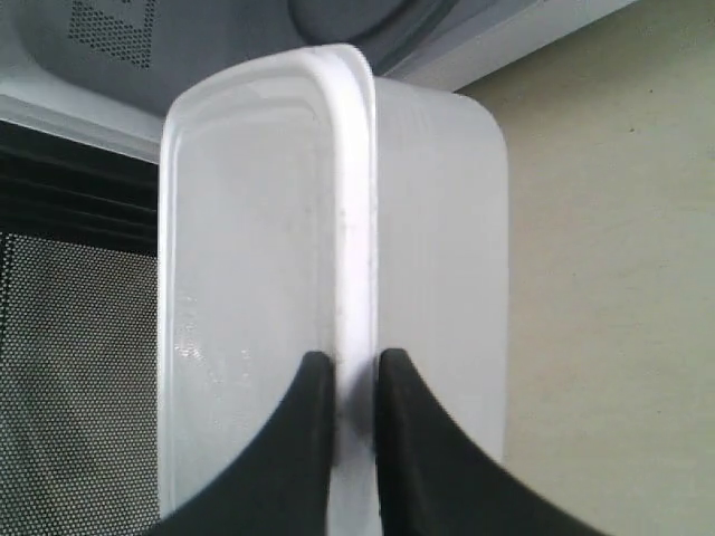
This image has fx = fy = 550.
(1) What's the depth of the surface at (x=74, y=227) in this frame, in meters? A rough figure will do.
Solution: Depth: 0.36 meters.
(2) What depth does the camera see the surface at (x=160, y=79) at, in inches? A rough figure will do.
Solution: Roughly 15 inches.
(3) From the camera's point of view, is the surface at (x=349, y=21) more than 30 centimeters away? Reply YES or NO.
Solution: YES
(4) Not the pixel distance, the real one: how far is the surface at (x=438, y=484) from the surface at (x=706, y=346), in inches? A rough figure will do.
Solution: Just about 8 inches.
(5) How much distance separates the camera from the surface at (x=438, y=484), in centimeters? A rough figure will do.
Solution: I'd say 7 centimeters.
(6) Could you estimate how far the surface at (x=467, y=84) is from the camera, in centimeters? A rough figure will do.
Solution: 32 centimeters, roughly.
